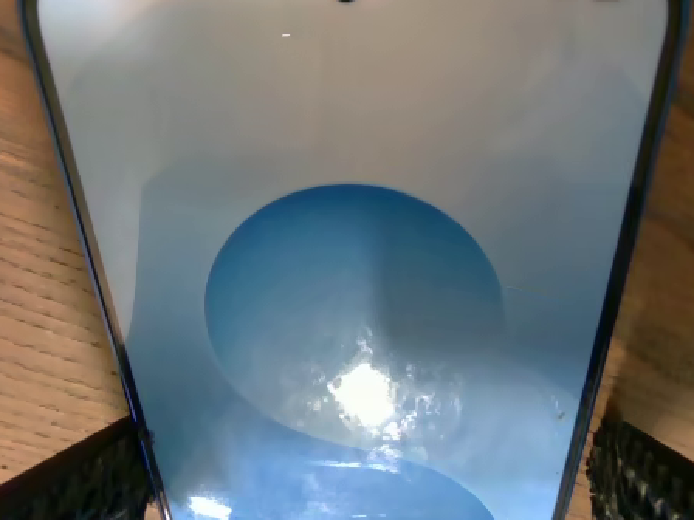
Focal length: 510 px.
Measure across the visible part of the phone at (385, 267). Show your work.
True size ~ 7.6 cm
Endpoints: (90, 267), (626, 267)
Size in the image = 626 - 90 = 536 px
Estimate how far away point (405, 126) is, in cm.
6.1
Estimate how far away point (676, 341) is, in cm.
8.5
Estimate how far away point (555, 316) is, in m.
0.073
